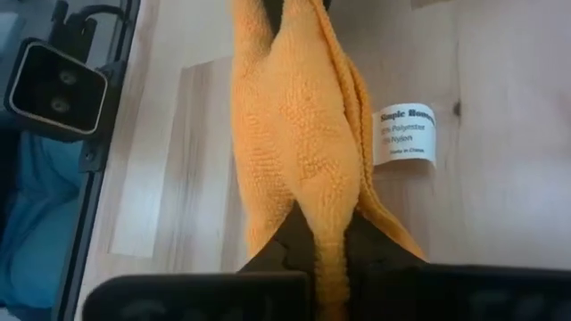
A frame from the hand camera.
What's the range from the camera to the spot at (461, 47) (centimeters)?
I'd say 10.5 centimeters.
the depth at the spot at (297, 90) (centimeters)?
9.7 centimeters.
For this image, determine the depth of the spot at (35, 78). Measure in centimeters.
I'd estimate 15.0 centimeters.
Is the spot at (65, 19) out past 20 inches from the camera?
No.
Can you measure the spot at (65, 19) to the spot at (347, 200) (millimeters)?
200 millimeters
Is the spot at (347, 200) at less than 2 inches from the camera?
No.
